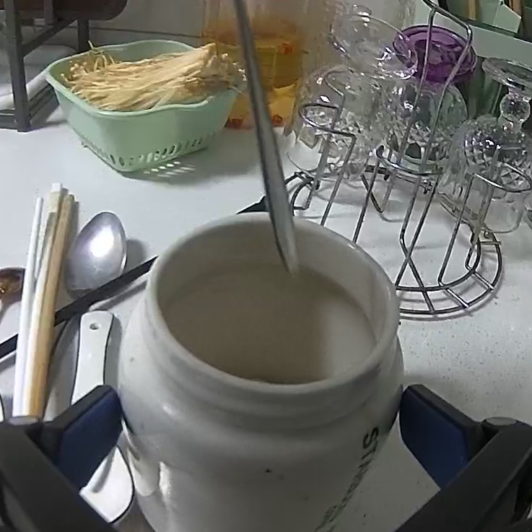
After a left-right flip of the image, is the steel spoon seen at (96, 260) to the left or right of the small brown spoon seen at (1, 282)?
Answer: left
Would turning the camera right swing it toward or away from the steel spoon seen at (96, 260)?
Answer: away from
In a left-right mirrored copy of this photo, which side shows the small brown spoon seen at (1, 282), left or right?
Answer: right
